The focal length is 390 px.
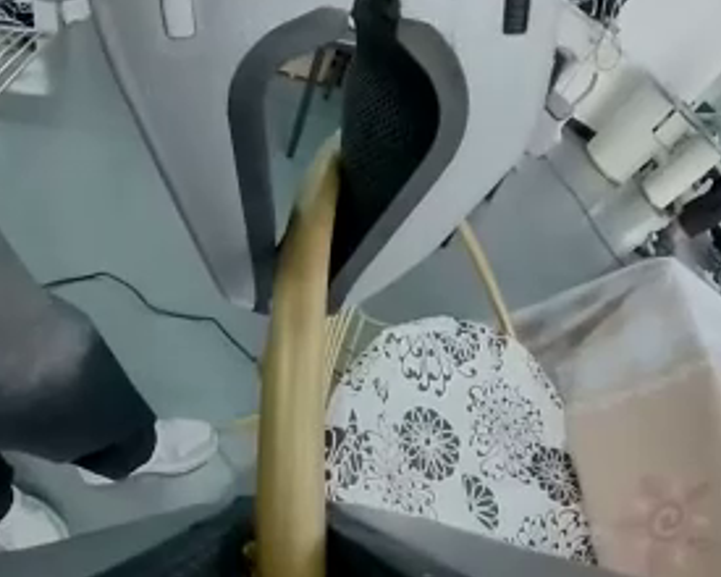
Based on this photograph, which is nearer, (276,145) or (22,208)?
(22,208)

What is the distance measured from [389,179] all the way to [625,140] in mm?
3279

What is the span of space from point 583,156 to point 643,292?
8.888 ft

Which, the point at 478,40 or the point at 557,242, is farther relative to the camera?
the point at 557,242

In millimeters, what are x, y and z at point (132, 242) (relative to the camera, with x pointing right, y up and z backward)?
(-566, 121, -877)

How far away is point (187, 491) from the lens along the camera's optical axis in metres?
0.664

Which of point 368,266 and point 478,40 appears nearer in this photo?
point 478,40

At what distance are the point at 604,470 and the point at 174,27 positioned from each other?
646mm

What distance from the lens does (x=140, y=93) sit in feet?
0.219

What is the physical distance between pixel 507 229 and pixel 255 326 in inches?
49.06

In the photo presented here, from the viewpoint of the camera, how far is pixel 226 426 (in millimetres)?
771

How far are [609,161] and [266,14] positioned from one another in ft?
10.981

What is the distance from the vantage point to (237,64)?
68mm

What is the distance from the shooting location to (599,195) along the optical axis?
2.480m

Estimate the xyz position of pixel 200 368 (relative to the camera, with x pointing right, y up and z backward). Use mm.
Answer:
(-349, -178, -808)

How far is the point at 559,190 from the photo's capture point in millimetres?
2210

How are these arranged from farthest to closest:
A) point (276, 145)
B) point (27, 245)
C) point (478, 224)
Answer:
point (478, 224) → point (276, 145) → point (27, 245)

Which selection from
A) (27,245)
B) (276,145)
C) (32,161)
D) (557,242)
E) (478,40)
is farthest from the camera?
(557,242)

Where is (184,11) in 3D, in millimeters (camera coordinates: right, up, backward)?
(-29, 50, -58)

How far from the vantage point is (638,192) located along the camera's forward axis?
2.903 metres

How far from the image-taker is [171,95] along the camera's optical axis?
0.227 ft

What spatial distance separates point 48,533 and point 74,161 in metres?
0.963

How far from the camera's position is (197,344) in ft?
2.728
